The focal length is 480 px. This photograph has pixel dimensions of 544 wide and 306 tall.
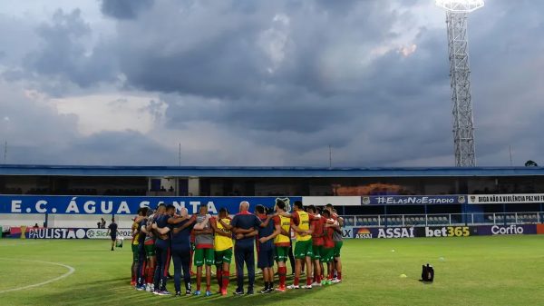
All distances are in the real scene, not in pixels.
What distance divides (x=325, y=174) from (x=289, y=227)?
146 ft

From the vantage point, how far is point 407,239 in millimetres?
42188

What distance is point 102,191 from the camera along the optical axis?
56.5 m

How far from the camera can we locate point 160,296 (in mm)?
11641

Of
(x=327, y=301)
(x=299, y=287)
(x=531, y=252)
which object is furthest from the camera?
(x=531, y=252)

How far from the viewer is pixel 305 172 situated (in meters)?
56.7

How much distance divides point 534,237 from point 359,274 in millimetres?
31751

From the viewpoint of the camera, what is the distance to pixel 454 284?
43.2 feet

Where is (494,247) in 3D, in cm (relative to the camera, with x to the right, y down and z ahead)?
(1345, 570, 2900)

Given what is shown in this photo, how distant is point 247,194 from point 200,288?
45880 mm

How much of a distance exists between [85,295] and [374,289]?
7284 millimetres

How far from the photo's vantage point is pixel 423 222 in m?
47.4

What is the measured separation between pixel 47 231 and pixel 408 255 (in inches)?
1346

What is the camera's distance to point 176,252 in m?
11.8

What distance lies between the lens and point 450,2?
62531mm

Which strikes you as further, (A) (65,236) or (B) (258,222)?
(A) (65,236)

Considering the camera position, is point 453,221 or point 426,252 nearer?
point 426,252

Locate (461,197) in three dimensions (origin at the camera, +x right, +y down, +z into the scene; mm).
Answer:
(21529, 5060, 54656)

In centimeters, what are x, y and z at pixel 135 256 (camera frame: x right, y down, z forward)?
(-391, 296, 1375)

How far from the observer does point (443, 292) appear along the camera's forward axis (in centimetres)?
1184

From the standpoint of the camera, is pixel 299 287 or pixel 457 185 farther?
pixel 457 185

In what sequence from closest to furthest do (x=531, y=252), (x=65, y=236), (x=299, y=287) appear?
(x=299, y=287), (x=531, y=252), (x=65, y=236)

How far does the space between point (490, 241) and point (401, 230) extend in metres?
10.1
